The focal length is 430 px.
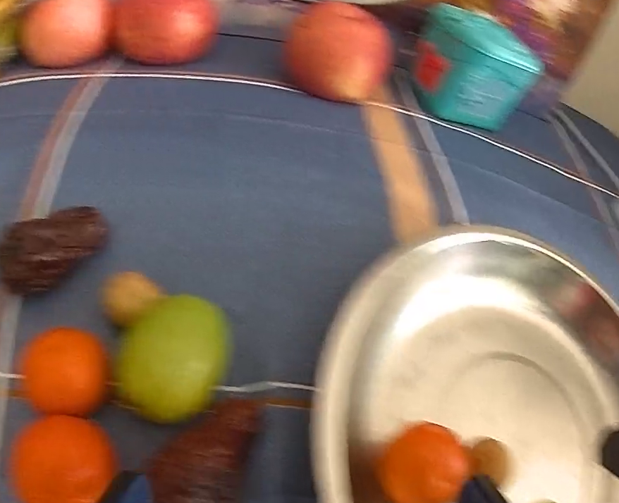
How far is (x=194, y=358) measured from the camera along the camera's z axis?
14.6 centimetres

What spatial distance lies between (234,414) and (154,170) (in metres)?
0.14

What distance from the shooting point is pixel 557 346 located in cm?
23.0

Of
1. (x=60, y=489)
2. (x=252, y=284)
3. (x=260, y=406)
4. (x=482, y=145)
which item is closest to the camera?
(x=60, y=489)

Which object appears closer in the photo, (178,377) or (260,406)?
(178,377)

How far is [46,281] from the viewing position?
16.3 centimetres

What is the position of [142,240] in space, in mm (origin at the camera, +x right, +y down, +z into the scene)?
(-81, -8, 201)

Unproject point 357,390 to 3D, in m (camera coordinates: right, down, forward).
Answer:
(0.020, 0.056, 0.169)

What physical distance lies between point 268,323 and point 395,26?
0.31 m

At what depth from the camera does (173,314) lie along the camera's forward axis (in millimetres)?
153

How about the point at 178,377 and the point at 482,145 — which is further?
the point at 482,145

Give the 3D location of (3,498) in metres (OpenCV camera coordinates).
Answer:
(-0.123, 0.089, 0.118)

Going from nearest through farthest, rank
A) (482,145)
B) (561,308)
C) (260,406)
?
(260,406)
(561,308)
(482,145)

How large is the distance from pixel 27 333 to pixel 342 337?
0.455 ft

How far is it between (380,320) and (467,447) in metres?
0.07

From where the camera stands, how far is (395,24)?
35.2 centimetres

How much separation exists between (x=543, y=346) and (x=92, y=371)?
9.33 inches

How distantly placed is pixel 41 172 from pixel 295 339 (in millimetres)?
173

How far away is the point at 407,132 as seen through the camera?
30.4cm

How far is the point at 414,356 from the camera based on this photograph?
20.1cm

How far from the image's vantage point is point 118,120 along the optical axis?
0.25m

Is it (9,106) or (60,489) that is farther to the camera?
(9,106)

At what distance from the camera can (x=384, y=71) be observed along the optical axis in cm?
30.2
